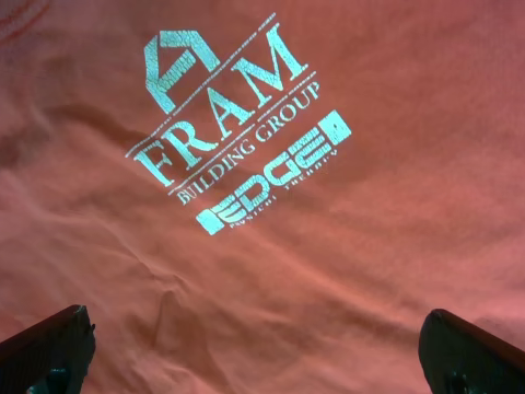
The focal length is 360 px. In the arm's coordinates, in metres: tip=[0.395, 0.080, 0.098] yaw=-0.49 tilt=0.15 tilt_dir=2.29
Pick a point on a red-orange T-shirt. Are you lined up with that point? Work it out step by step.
Red-orange T-shirt: pixel (265, 174)
Spot straight below the gripper: (285, 189)
Error right in the picture ≈ -0.011 m
Error up in the picture ≈ 0.008 m
Picture right, in the arm's axes = (cos(yaw), sin(yaw)) = (cos(-0.49), sin(-0.49)) = (0.882, -0.471)
Picture up, in the arm's axes = (-sin(yaw), cos(yaw)) = (0.471, 0.882)
Move = error right · picture right + error up · picture up = -0.011 · (0.882, -0.471) + 0.008 · (0.471, 0.882) = (-0.006, 0.012) m
New position = tip + move = (0.395, 0.080) + (-0.006, 0.012) = (0.389, 0.092) m
Distance to move = √((-0.006)² + 0.012²) = 0.013 m
Lined up (within 0.02 m)? 0.013 < 0.02, so yes
